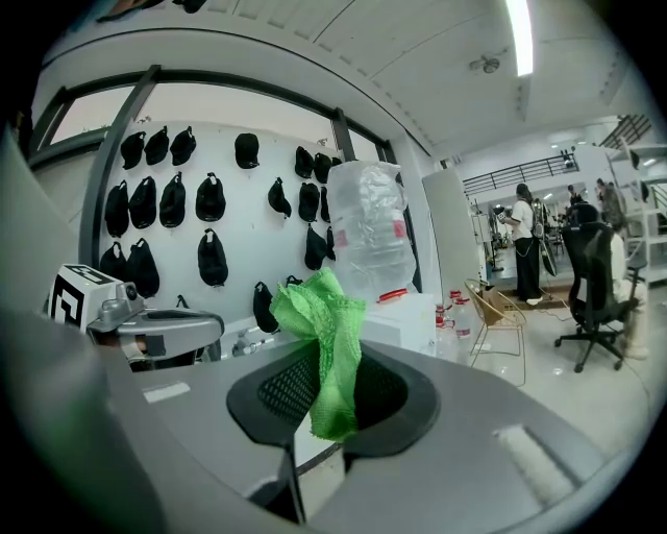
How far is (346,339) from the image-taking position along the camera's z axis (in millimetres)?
75

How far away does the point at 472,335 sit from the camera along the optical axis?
1.096m

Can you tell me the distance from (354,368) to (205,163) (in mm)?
1096

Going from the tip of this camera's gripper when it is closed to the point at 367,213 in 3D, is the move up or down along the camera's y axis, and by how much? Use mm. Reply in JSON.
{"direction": "up", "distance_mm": 202}

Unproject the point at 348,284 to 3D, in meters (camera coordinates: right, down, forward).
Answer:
(0.043, 0.070, 0.520)

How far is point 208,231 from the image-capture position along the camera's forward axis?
647 mm

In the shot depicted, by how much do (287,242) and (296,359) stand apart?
2.984 feet

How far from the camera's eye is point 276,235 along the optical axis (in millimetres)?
884

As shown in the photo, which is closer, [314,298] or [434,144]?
[314,298]

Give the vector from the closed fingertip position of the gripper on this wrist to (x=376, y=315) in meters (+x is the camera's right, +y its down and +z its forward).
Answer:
(0.130, 0.104, 0.345)

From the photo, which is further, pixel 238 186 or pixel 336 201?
pixel 238 186

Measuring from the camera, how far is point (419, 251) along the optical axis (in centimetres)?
183.5

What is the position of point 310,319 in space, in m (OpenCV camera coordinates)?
(-0.016, 0.035, 0.095)

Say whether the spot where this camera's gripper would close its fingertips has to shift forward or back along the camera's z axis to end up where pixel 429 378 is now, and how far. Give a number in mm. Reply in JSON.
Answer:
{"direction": "back", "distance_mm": 55}

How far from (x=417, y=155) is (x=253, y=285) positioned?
99.09 inches

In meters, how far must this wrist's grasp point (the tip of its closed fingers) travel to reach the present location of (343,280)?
0.430

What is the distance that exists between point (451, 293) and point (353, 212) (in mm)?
1605

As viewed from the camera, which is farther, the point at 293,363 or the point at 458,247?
the point at 458,247

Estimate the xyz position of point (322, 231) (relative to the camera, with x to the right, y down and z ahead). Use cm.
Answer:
(-9.3, -22.8, 108.8)

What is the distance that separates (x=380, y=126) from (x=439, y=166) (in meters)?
2.138

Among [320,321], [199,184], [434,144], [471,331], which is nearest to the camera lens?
[320,321]

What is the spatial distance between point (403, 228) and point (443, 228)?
1.553m

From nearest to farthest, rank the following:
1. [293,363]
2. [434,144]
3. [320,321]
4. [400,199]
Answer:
[293,363] → [320,321] → [400,199] → [434,144]

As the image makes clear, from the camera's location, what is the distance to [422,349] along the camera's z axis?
0.444 m

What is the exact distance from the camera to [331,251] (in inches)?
42.45

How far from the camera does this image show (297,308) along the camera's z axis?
0.320ft

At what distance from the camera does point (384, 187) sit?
1.476 ft
